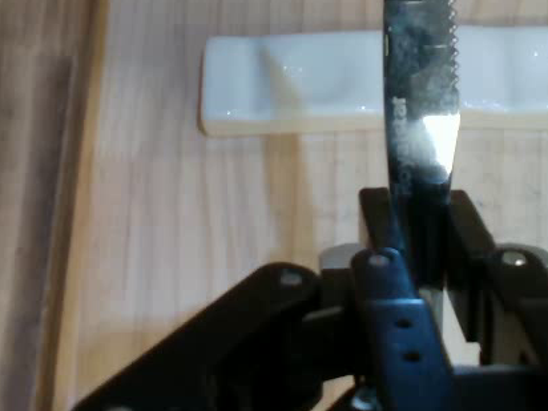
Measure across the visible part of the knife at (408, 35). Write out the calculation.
Real size: about 1.5 cm
Edge pixels: (383, 35), (454, 35)
Size in pixels = 454 - 383 = 71 px
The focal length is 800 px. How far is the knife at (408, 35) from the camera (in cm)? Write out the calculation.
Depth = focal length * real size / size in pixels = 800 * 1.5 / 71 = 16.9 cm
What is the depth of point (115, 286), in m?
0.351
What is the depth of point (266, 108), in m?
0.356
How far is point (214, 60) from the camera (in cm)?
36.3
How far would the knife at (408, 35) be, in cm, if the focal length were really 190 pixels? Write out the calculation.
Depth = focal length * real size / size in pixels = 190 * 1.5 / 71 = 4.0 cm
